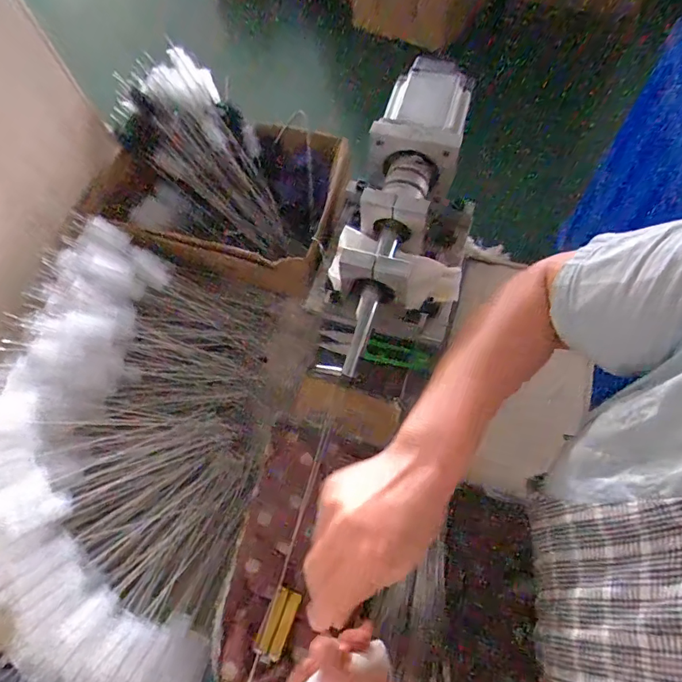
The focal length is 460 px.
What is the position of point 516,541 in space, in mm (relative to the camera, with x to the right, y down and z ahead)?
(129, 148, 338)

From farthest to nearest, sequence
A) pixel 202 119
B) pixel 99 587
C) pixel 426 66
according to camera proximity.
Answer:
1. pixel 202 119
2. pixel 426 66
3. pixel 99 587

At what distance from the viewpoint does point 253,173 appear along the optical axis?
0.563 m

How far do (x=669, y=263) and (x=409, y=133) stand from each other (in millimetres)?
249

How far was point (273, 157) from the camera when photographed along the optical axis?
1.840 feet

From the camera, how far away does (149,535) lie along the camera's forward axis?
400mm

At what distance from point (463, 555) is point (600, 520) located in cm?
11.3

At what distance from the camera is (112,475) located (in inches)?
15.76

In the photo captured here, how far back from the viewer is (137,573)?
15.09 inches

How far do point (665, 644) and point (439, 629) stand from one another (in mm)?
156

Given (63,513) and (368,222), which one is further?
(368,222)

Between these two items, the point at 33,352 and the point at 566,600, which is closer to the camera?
the point at 566,600

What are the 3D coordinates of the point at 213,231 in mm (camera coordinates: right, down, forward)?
(-164, -141, 590)

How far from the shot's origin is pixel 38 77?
49.3 centimetres

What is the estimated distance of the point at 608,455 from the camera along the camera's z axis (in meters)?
0.281

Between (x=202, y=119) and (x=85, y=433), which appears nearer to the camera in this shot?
(x=85, y=433)

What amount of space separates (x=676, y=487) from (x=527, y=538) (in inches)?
5.00

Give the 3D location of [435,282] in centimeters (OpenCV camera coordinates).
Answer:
(9.5, -5.9, 46.5)

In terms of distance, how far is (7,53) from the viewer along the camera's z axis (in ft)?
1.542

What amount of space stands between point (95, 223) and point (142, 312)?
11.7 centimetres

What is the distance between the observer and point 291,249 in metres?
0.578

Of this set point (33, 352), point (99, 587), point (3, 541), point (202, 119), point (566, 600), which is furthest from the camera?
point (202, 119)

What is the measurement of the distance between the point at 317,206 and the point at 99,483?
0.382 metres
